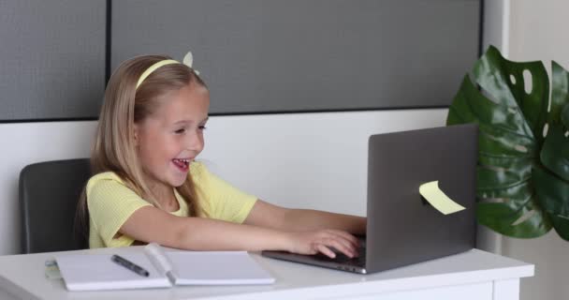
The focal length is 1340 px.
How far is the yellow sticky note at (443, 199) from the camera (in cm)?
226.9
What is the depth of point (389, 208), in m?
2.233
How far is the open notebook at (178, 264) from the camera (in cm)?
211.1
